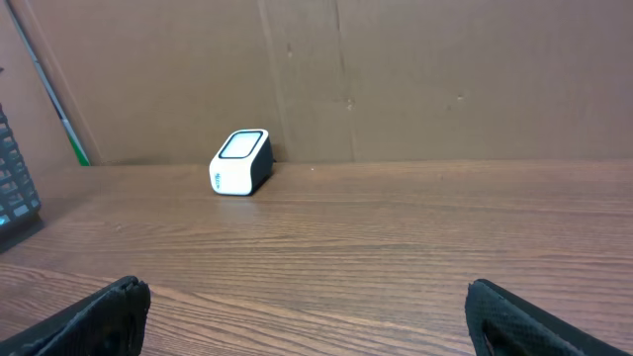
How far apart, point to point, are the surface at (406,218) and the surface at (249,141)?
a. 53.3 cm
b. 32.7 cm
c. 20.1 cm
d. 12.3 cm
b.
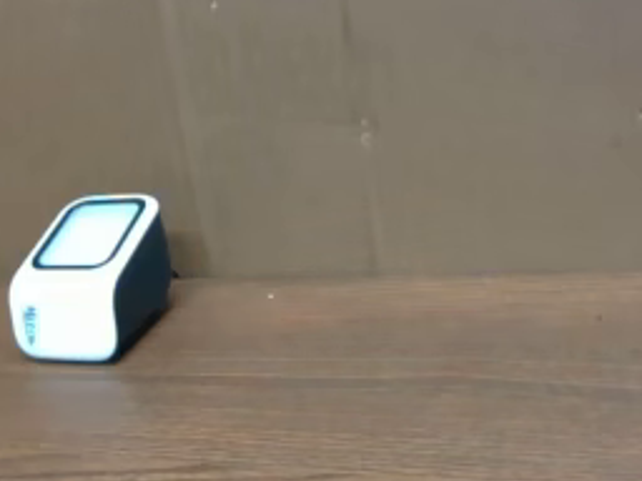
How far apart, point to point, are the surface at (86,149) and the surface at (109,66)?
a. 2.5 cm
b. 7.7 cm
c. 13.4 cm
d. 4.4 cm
b.
